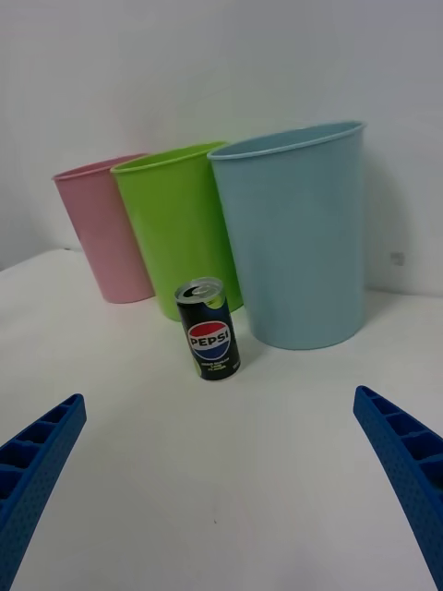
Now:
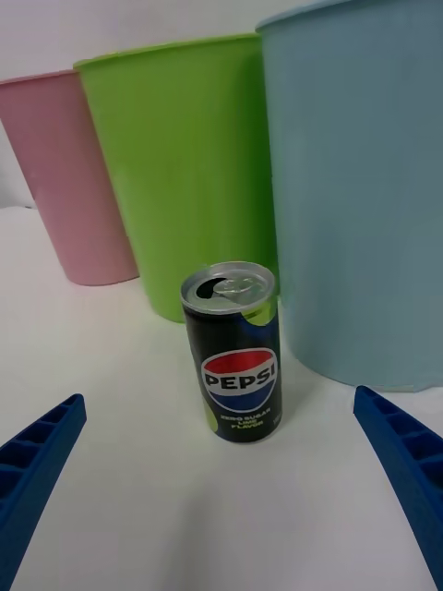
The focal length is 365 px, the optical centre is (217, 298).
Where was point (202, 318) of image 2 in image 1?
[185, 306]
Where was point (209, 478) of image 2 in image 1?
[196, 398]
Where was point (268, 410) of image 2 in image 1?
[227, 359]
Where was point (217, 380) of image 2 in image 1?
[196, 341]
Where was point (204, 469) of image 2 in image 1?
[194, 394]
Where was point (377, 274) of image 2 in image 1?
[280, 279]
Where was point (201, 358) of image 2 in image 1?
[187, 330]
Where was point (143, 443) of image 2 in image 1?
[160, 386]
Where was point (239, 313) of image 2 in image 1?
[202, 302]
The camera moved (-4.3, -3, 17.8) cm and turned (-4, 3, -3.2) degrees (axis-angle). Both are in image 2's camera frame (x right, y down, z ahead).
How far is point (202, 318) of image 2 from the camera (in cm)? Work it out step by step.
Same point in image 1: (185, 306)
Lens distortion: small
With the camera's turn undone = (185, 306) rotated by (4, -3, 3.2) degrees = (166, 278)
Disparity in y = 278 − 318 = -40 px
Pixels from centre = 278 − 298 = -20 px
Depth = (focal length × move down − pixels from centre × move ahead) / disparity = (365 × (-3) − (-20) × 17.8) / (-40) = (-1095 − (-356)) / (-40) = -739 / (-40) = 18.5 cm
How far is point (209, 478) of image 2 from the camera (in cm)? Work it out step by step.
Same point in image 1: (196, 398)
Lens distortion: small
With the camera's turn undone = (196, 398) rotated by (4, -3, 3.2) degrees = (172, 370)
Disparity in y = 370 − 478 = -108 px
Pixels from centre = 370 − 298 = 72 px
Depth = (focal length × move down − pixels from centre × move ahead) / disparity = (365 × (-3) − 72 × 17.8) / (-108) = (-1095 − 1281.6) / (-108) = -2376.6 / (-108) = 22.0 cm
